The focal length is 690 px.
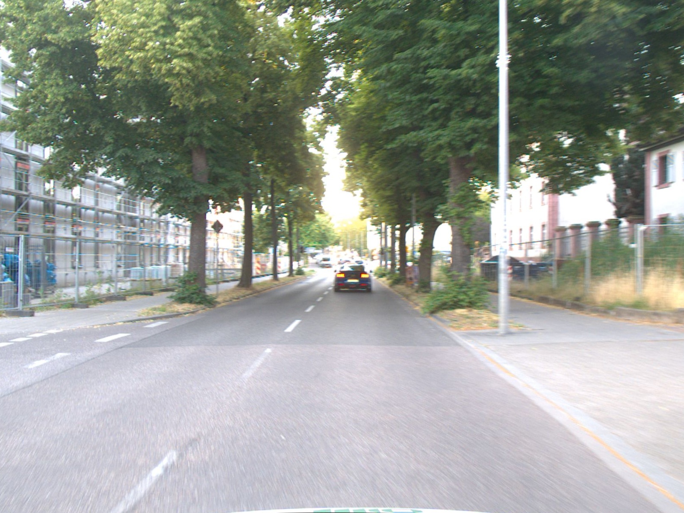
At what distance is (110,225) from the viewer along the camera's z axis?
5182 cm

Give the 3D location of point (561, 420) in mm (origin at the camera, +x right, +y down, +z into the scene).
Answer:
(2012, 1433, 6349)

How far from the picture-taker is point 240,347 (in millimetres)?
11770

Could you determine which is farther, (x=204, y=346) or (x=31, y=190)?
(x=31, y=190)

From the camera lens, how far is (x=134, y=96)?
2104 centimetres

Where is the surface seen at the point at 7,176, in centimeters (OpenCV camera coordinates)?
(-1780, -408, 3650)

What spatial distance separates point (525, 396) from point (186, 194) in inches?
679

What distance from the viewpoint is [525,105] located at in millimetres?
17047

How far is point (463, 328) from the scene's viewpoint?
14729 mm

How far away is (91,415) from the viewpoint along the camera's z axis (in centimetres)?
696

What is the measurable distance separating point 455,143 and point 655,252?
7545mm

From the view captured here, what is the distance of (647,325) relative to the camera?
47.0 feet

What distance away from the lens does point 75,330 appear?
15023mm

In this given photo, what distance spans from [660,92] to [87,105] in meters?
17.6

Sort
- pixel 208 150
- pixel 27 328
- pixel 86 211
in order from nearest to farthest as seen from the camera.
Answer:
pixel 27 328 < pixel 208 150 < pixel 86 211

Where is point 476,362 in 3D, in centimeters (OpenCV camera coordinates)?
(195, 148, 1010)

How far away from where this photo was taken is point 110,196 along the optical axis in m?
51.8

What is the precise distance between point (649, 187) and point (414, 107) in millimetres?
22500

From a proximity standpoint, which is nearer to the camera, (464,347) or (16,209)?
(464,347)

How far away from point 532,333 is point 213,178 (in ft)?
47.8

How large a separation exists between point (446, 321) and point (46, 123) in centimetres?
1441

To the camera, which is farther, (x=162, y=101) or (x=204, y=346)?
(x=162, y=101)

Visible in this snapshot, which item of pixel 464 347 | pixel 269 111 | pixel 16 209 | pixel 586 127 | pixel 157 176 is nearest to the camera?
pixel 464 347
